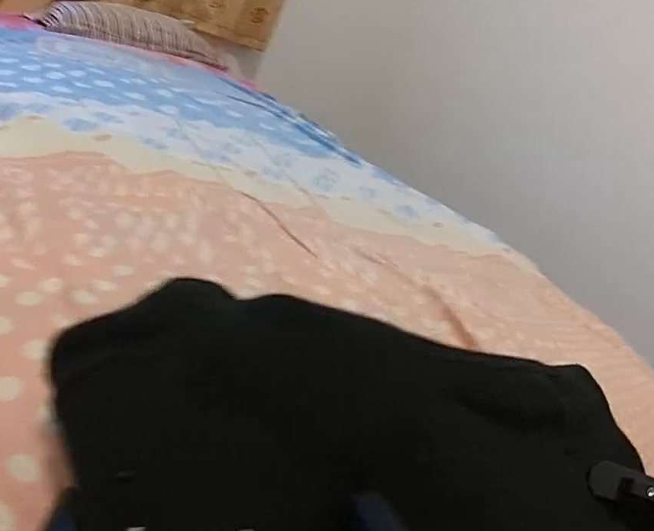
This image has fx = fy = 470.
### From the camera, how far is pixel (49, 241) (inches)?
The camera is 7.7 in from pixel (49, 241).

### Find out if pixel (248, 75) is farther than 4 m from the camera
nope

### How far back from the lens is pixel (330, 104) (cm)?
I'd estimate 216.7 cm.

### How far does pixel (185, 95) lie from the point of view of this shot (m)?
0.726 m.

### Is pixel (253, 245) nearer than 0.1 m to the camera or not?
nope

